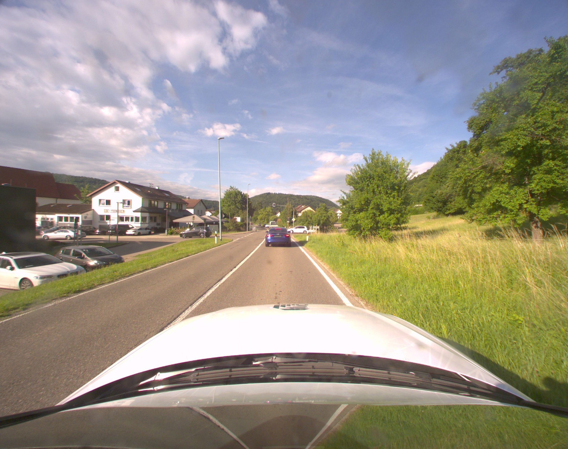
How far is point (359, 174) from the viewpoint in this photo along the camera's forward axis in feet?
53.7

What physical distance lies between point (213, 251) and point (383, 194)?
1144 centimetres

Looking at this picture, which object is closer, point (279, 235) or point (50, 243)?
point (279, 235)

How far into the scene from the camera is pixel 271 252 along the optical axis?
37.8ft

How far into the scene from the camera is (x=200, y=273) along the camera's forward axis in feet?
22.4

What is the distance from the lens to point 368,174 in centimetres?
1447

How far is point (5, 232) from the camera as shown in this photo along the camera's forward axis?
16592mm

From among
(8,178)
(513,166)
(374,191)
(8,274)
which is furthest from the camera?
(8,178)

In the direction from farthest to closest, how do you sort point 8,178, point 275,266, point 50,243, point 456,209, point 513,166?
1. point 8,178
2. point 456,209
3. point 50,243
4. point 513,166
5. point 275,266

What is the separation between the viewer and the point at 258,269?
7.36 m

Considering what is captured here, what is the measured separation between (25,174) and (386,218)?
79.9 metres

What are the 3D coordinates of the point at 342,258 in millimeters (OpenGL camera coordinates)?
(2096, -1318, -8142)

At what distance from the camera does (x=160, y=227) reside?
43.9 meters

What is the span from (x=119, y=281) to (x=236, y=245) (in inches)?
401

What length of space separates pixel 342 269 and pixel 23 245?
2598 cm

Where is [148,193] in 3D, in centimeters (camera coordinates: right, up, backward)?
(-2979, 635, -4533)

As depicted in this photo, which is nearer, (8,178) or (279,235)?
(279,235)

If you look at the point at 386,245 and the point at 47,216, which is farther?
the point at 47,216

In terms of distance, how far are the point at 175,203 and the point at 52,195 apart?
3126 centimetres

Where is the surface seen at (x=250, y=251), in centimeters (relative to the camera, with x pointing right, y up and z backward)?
(-214, -160, -1211)

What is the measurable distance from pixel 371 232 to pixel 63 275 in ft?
53.1

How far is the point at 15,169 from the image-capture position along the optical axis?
165 feet

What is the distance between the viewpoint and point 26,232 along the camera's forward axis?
58.1 feet
